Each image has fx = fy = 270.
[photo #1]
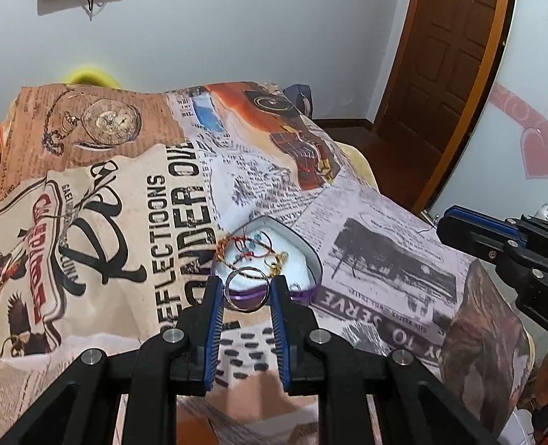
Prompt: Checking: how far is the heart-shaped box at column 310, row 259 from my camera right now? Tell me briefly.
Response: Its depth is about 10.2 inches.

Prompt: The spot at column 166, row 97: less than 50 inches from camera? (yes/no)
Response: Yes.

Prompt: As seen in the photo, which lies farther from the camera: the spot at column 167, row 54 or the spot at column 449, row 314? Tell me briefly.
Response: It's the spot at column 167, row 54.

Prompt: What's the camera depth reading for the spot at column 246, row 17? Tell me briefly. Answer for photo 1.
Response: It's roughly 44.4 inches from the lens.

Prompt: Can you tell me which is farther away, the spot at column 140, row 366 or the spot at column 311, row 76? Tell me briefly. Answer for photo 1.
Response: The spot at column 311, row 76, I'd say.

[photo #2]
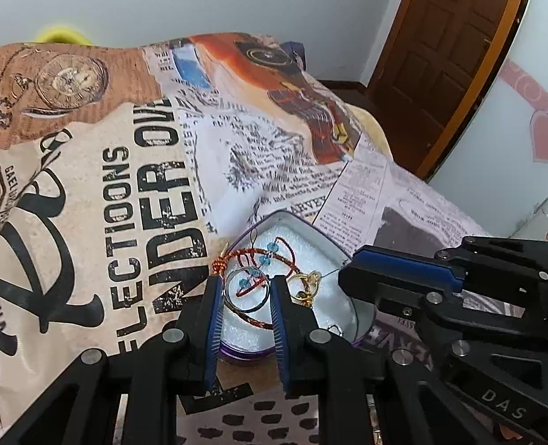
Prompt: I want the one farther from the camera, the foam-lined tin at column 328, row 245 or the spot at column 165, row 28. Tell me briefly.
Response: The farther one is the spot at column 165, row 28.

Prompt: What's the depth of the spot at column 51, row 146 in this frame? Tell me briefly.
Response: Roughly 8.9 inches from the viewpoint.

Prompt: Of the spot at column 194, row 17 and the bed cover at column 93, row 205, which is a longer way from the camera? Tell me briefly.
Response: The spot at column 194, row 17 is further away.

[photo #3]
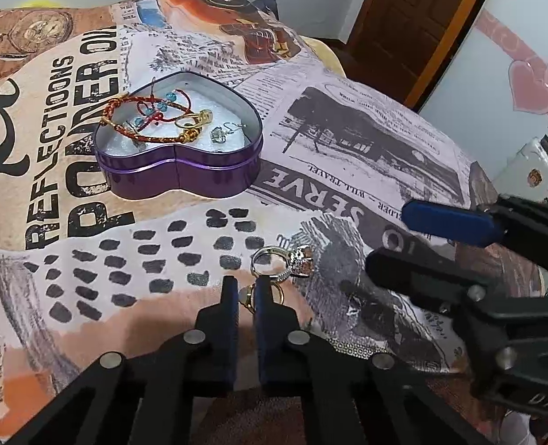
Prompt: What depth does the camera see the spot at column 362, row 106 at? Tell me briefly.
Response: Roughly 9.5 inches from the viewpoint.

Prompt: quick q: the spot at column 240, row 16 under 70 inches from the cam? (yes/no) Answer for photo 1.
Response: Yes.

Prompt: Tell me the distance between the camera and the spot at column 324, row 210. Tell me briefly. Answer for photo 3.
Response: Estimated at 6.4 inches.

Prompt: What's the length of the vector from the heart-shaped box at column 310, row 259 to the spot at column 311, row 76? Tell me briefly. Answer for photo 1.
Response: Looks like 67.0 inches.

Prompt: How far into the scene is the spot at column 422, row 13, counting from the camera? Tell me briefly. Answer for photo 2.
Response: Around 48.9 inches.

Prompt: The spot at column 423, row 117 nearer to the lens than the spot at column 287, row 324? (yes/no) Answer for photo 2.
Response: No.

